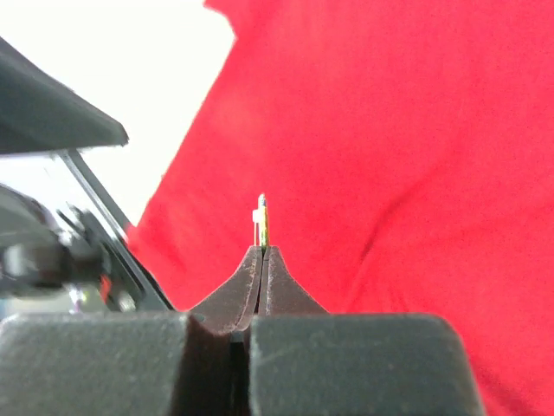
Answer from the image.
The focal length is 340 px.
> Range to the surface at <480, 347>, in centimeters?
25.9 centimeters
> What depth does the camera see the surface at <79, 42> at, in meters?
0.570 meters
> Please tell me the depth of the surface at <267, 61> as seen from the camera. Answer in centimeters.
39.2 centimeters
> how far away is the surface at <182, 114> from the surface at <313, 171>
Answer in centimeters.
22.4 centimeters
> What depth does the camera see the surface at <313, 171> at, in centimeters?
34.9 centimeters
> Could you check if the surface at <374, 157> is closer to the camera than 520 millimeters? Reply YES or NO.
YES
